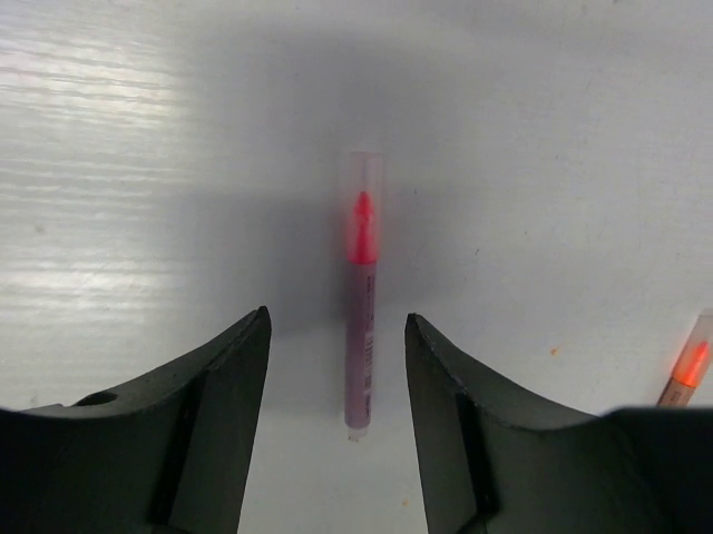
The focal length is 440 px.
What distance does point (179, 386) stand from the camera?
0.083m

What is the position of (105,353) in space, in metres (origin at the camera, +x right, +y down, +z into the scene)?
(-0.089, 0.030, 0.155)

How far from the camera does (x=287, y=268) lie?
16.1 centimetres

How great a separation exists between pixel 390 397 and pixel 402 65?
5.36 inches

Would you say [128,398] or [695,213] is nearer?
[128,398]

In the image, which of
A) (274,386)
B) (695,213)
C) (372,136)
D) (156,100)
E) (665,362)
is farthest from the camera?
(665,362)

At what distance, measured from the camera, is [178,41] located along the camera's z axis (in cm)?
12.8

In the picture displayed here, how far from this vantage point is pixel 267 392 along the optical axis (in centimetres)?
17.8

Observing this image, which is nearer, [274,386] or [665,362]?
[274,386]

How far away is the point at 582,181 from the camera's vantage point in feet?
0.597

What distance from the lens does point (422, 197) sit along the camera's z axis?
16.6 centimetres

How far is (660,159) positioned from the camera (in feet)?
0.618

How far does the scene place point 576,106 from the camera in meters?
0.169

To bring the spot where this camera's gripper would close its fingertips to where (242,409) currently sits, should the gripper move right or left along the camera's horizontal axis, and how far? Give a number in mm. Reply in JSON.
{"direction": "left", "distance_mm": 24}

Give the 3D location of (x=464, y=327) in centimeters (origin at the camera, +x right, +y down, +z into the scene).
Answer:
(4.8, 2.5, 19.2)

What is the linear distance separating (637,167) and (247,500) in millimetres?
226

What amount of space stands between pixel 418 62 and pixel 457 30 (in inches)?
0.68

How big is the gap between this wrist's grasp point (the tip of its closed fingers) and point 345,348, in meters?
0.034

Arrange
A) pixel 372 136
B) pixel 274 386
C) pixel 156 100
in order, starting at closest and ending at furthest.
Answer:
pixel 156 100
pixel 372 136
pixel 274 386

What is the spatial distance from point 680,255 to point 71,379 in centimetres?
27.1

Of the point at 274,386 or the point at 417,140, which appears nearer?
the point at 417,140

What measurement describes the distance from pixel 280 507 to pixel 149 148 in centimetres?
16.5

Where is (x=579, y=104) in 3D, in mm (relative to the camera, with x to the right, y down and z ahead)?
(88, -65, 169)

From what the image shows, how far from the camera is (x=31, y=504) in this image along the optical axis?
0.047m

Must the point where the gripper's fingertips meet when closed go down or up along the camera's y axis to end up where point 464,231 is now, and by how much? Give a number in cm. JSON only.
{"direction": "up", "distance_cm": 3.3}

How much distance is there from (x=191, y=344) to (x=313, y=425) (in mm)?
65

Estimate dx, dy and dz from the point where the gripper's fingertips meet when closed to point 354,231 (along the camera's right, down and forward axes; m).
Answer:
(0.006, -0.032, 0.012)
